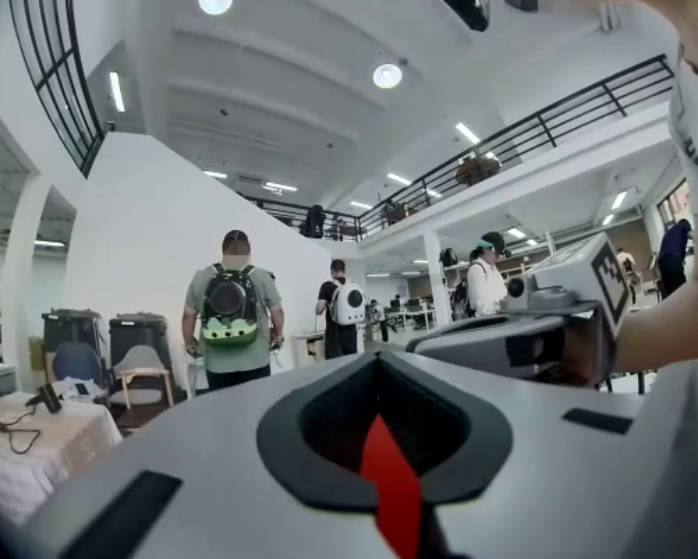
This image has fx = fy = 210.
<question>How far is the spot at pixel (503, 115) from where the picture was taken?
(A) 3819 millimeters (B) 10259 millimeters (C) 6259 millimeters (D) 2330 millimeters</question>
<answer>D</answer>
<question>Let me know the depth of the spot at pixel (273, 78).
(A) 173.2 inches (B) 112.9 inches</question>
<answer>B</answer>
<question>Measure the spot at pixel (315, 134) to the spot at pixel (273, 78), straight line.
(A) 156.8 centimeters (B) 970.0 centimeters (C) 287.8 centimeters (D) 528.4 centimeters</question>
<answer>A</answer>
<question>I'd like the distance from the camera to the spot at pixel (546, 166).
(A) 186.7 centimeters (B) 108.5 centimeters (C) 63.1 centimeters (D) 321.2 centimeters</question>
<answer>A</answer>
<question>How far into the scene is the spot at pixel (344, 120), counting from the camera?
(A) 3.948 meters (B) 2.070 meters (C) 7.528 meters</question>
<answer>A</answer>
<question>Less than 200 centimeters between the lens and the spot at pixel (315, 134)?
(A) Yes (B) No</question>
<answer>B</answer>
